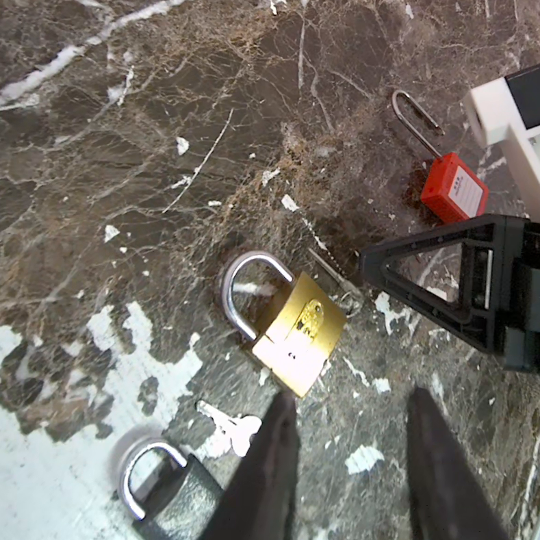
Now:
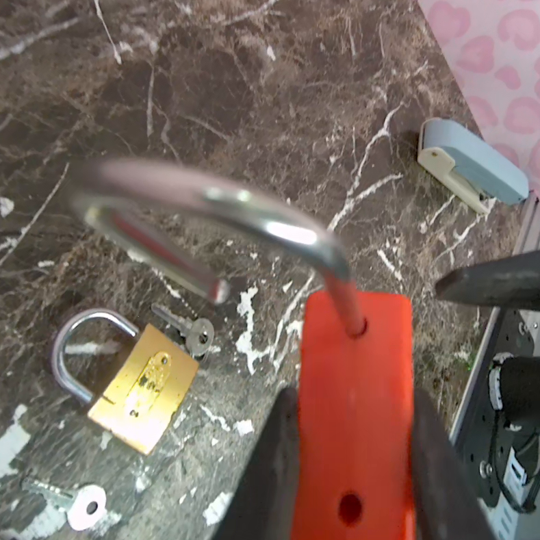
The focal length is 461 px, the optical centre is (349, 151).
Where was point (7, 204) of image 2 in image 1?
[183, 143]
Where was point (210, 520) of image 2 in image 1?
[351, 469]
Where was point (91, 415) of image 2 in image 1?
[254, 351]
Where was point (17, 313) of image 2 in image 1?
[192, 246]
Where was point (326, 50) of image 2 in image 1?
[461, 10]
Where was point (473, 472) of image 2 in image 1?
out of view
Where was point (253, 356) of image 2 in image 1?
[390, 316]
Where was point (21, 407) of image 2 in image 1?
[195, 335]
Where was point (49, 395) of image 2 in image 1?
[217, 327]
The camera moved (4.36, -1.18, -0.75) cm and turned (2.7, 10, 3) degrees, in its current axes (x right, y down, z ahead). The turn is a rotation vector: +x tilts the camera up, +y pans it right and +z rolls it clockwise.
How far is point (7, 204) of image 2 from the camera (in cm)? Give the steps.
In image 1: (183, 143)
Lens distortion: small
With the camera's turn undone = (183, 143) rotated by (-2.7, -10, -3) degrees = (85, 177)
Disparity in x = 85 - 7 = 78 px
Pixels from centre = 85 - 349 = -264 px
Depth = (focal length * move right - pixels from centre * move ahead) / disparity = (461 * 4.36 - (-264) * (-0.75)) / 78 = (2009.96 - 198) / 78 = 1811.96 / 78 = 23.2 cm
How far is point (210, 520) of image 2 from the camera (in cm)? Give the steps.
In image 1: (351, 469)
Lens distortion: small, but non-square pixels can throw off triangulation
Depth ≈ 25.9 cm
